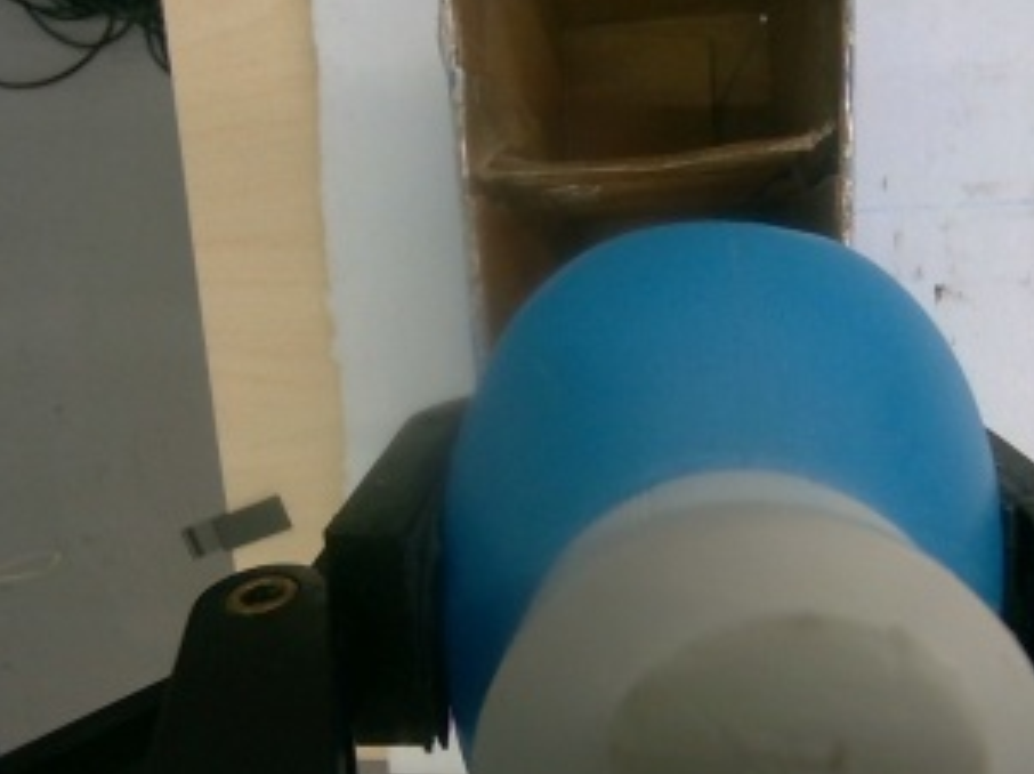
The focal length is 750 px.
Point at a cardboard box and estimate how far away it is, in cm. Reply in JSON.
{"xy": [652, 101], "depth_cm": 34.8}
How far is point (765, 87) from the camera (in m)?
0.342
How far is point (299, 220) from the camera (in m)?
0.393
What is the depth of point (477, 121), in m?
0.208
